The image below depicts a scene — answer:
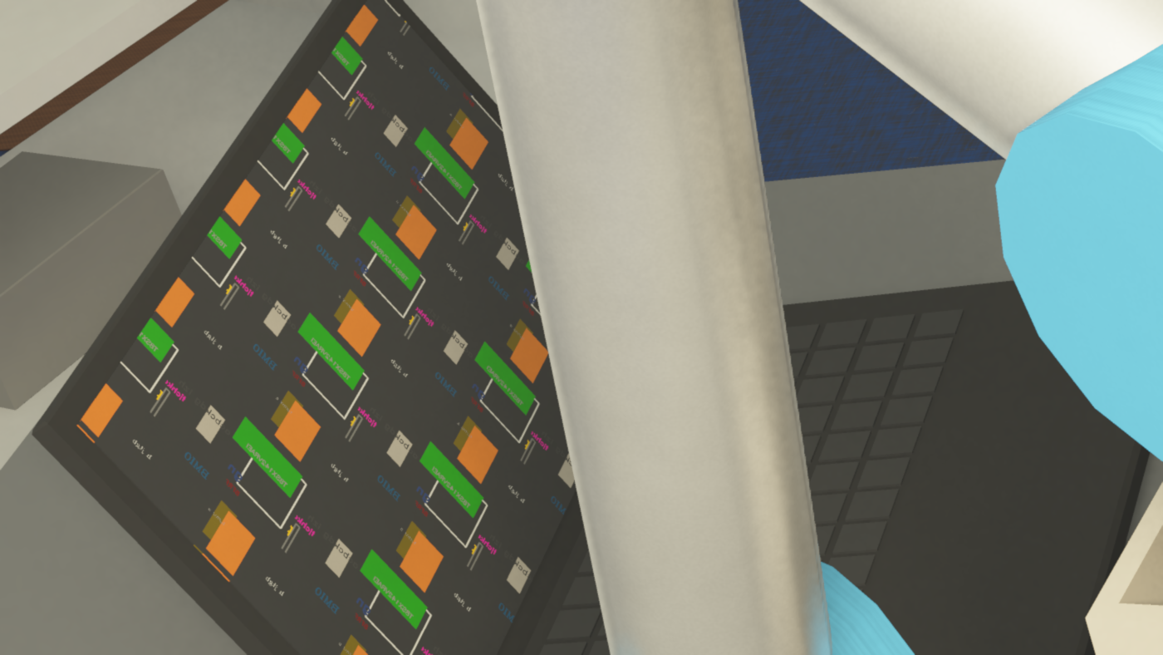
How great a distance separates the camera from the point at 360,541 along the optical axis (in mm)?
1202

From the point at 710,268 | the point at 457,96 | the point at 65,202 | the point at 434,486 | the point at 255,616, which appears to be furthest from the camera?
the point at 65,202

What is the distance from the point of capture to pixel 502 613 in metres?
1.240

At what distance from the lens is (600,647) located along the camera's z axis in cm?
122.7

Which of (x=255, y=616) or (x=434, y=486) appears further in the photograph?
(x=434, y=486)

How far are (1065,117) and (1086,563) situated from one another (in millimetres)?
654

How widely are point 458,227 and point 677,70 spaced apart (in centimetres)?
63.0

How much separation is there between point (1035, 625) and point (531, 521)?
19.9 cm

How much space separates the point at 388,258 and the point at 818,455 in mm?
168

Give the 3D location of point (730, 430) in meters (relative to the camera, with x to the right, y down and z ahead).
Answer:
(0.031, 0.021, 0.755)

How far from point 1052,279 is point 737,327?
17.3 cm

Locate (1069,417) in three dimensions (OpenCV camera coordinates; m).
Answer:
(0.170, 0.031, 1.262)

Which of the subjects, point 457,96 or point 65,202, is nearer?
point 457,96

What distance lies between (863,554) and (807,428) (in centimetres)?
8.9

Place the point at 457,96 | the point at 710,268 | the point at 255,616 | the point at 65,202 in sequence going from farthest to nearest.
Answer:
the point at 65,202 > the point at 457,96 > the point at 255,616 > the point at 710,268

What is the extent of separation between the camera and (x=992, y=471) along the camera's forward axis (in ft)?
4.094

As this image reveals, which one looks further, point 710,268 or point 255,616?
point 255,616

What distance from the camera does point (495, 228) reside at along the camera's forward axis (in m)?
1.339

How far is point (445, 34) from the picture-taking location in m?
2.130

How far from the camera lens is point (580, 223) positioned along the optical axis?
0.718 meters

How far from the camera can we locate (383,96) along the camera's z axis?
132.5 cm

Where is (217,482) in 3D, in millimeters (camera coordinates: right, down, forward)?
(-117, 50, 1163)

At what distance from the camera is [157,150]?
6.930 ft
